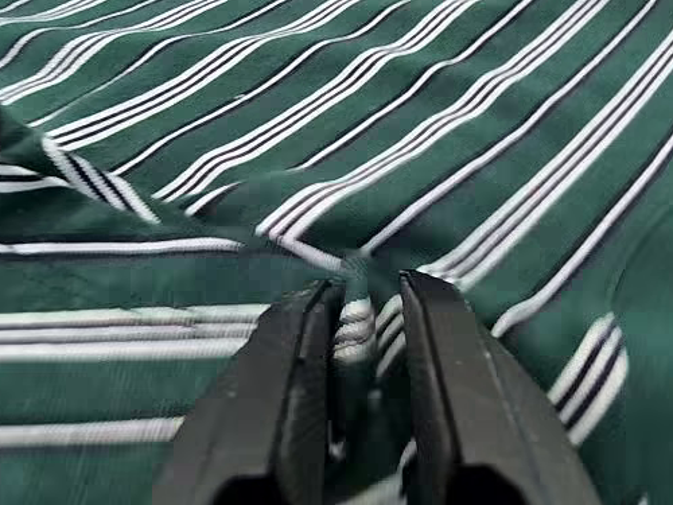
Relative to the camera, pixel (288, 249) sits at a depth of 0.11 m.
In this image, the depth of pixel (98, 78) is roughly 0.16 m.
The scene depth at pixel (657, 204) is 0.12 m.
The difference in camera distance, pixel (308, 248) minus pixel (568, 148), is -0.03 m.
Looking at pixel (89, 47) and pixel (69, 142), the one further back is pixel (89, 47).
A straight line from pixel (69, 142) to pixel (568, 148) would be 0.17 m long.
